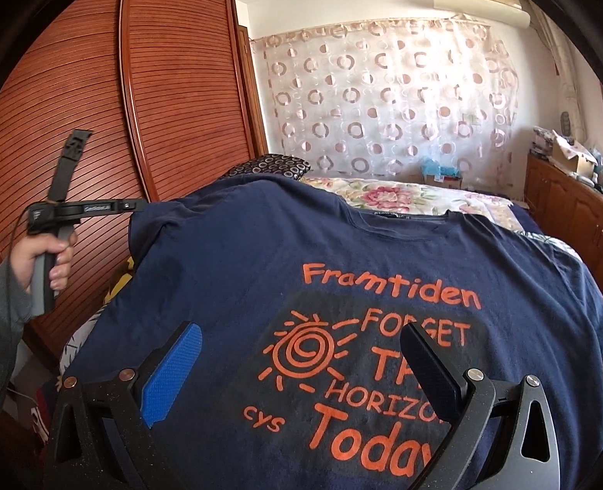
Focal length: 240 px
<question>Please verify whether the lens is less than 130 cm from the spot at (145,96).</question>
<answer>yes</answer>
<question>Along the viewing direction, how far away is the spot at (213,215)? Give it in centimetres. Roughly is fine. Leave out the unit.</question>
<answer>28</answer>
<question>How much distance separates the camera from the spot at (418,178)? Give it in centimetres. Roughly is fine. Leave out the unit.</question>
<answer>178</answer>
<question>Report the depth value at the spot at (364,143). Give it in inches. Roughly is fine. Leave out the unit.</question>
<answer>73</answer>
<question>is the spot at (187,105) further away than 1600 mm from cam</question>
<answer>no</answer>
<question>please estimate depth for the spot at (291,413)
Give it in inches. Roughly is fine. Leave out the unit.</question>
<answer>5</answer>
